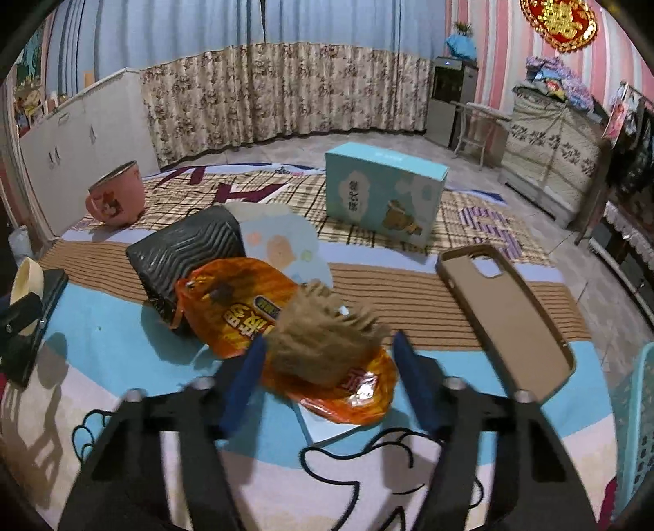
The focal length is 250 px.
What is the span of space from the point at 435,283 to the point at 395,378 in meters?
0.095

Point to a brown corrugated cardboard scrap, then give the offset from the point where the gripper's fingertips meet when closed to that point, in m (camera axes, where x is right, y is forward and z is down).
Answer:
(323,343), offset (-0.003, -0.025, -0.004)

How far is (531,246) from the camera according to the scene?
225 millimetres

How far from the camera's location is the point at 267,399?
0.122 metres

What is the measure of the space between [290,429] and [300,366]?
3.9 cm

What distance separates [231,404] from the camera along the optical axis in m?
0.068

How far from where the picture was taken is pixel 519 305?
0.162 metres

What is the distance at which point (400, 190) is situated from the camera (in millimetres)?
197

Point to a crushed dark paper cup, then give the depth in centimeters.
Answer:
[188, 253], 12.8 centimeters

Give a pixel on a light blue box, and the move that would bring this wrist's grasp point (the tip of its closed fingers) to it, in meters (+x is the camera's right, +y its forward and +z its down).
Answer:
(381,191), offset (0.046, 0.078, -0.103)

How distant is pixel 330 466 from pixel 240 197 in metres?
0.281

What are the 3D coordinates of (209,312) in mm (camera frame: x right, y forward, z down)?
(-64, 125, 24)

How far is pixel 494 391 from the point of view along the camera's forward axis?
0.119 metres

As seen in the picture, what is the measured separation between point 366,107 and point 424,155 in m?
0.824

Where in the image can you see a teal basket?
(635, 425)

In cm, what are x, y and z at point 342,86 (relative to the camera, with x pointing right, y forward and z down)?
(14.1, 192.5, -171.5)

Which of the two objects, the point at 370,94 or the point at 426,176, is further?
the point at 370,94

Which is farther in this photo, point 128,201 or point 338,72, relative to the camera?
point 338,72

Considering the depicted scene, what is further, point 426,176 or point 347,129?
point 347,129

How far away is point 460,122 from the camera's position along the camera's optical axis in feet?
6.415

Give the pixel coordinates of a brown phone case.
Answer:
(507, 314)

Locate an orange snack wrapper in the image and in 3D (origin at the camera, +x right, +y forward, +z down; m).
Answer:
(245,310), at (-0.051, 0.149, 0.026)

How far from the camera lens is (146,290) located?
13.6 centimetres
